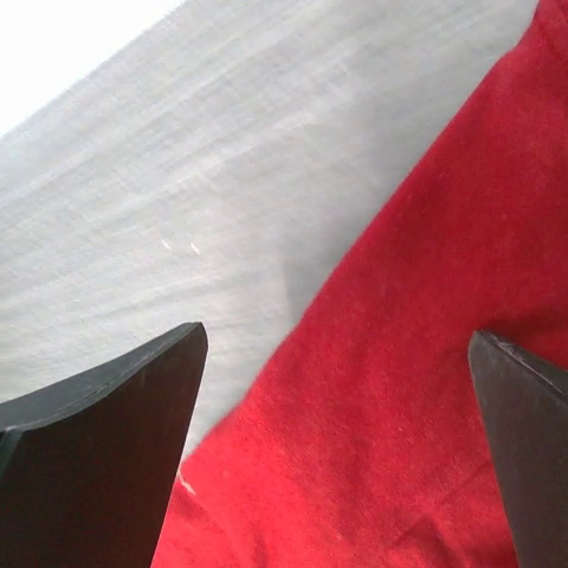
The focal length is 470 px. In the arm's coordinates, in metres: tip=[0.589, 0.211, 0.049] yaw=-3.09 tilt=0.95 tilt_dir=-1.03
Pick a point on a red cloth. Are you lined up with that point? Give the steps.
Red cloth: at (553, 225)
Where the gripper would land if lowered straight down: (372, 328)
Error right in the image ≈ 0.060 m
Error up in the image ≈ 0.037 m
Image right, in the arm's axes = (cos(yaw), sin(yaw)) = (cos(-3.09), sin(-3.09)) = (-0.999, -0.052)
Image up, in the arm's axes = (-sin(yaw), cos(yaw)) = (0.052, -0.999)
Move = error right · image right + error up · image up = 0.060 · (-0.999, -0.052) + 0.037 · (0.052, -0.999) = (-0.058, -0.040) m
Target = tip + move = (0.589, 0.211) + (-0.058, -0.040) = (0.531, 0.171) m
Length of the move = √((-0.058)² + (-0.040)²) = 0.070 m
Lined up (within 0.02 m)? 0.070 ≥ 0.02, so no
